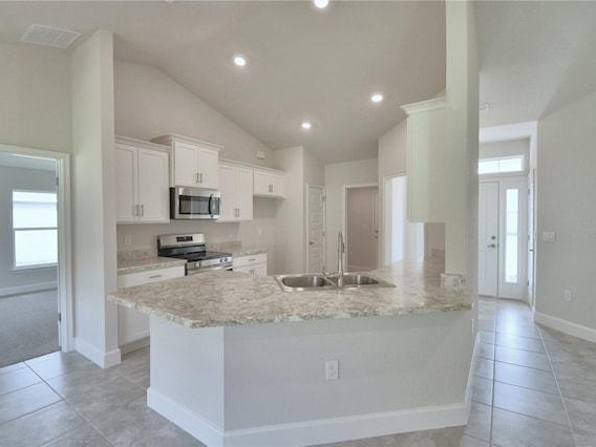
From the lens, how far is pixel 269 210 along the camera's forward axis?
5.93m

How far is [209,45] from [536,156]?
14.1ft

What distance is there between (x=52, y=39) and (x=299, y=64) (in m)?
2.47

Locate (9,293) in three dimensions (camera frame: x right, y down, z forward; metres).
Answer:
(-5.09, 1.23, 5.27)

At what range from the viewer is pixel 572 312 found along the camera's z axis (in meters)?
3.76

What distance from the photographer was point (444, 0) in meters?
2.74

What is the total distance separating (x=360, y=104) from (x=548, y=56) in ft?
6.56

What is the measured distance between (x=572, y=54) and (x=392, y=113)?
195cm

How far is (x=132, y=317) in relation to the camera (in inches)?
122

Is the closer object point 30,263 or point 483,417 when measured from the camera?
point 483,417

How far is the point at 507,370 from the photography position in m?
2.86

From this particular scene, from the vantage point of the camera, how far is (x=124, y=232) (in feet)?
11.6

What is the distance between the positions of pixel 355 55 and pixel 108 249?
3.26 metres

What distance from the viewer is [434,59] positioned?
340cm

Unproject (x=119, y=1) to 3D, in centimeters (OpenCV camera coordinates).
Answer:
(-147, -182, 249)

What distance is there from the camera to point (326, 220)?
21.3 ft

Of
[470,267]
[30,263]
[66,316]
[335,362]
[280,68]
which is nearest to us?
[335,362]

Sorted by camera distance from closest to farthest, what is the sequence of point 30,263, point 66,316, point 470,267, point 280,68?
point 470,267 < point 66,316 < point 280,68 < point 30,263

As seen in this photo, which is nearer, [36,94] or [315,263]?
[36,94]

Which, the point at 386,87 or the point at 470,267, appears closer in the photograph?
the point at 470,267

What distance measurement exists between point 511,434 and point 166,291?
2369 millimetres

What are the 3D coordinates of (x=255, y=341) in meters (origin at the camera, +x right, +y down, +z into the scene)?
(-0.25, 0.68, 1.78)

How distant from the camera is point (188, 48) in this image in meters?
3.55
